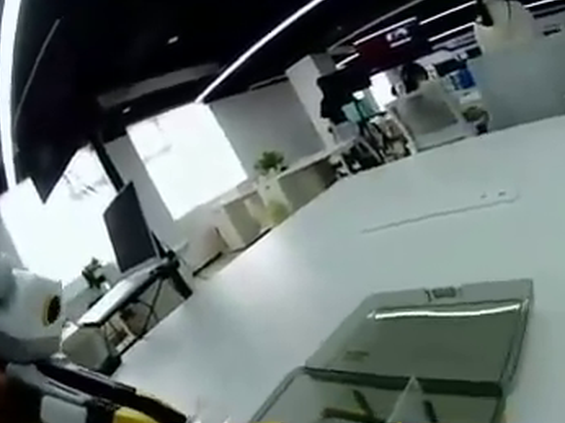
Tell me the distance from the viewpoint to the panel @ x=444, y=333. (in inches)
9.1 in
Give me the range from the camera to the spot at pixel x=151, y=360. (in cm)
57.4 cm
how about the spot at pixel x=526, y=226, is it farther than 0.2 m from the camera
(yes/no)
yes
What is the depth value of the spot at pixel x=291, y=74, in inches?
238.3 in
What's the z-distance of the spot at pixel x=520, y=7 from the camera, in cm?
156.7 cm
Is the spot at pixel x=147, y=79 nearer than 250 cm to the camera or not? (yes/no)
no
